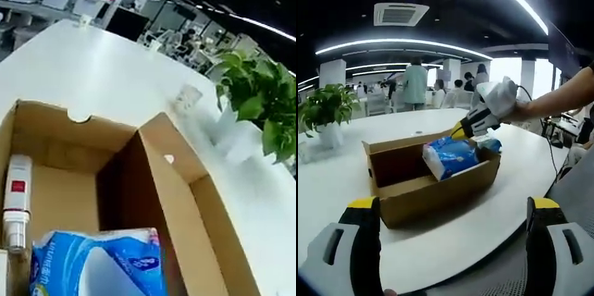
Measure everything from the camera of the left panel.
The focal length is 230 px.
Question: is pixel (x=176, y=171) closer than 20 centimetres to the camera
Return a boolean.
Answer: False

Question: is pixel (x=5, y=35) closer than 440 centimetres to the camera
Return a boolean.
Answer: True

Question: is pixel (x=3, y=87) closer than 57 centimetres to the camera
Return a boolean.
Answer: True

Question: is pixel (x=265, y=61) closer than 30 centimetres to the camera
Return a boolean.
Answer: False

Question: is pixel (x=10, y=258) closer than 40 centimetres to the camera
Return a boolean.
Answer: True

